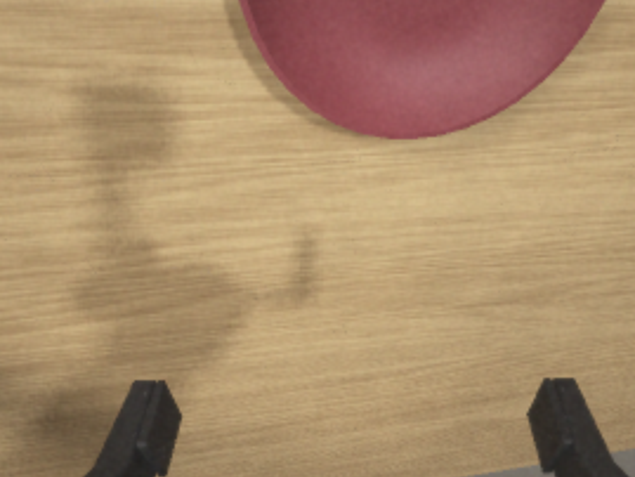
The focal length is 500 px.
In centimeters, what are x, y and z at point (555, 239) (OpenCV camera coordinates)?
(17.0, 0.1, 34.0)

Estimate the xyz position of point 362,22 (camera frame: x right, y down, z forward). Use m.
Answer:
(0.020, -0.095, 0.218)

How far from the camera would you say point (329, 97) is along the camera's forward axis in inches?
8.75

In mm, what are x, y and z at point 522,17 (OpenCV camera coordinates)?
(93, -99, 217)

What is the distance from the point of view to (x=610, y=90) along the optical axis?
0.26 meters

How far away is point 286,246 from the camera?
0.31 meters

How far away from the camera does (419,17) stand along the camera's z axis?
0.22 m

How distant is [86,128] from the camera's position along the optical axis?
245mm

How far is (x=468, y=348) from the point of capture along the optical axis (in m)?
0.43

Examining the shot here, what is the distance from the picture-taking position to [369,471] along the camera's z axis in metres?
0.59

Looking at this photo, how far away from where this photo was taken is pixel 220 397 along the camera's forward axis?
42.9 centimetres

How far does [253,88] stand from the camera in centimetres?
23.9
